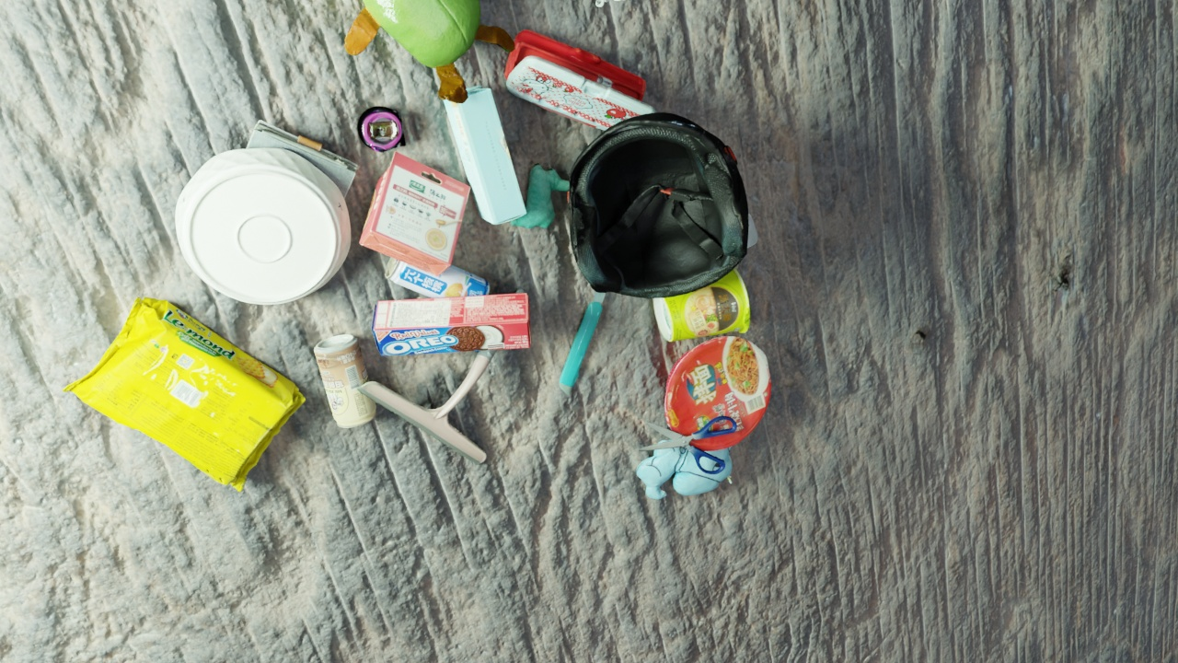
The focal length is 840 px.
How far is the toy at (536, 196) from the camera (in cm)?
118.8
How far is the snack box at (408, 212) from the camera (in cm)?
110.5
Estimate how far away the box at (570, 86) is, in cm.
113.2
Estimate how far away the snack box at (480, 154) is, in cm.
111.9
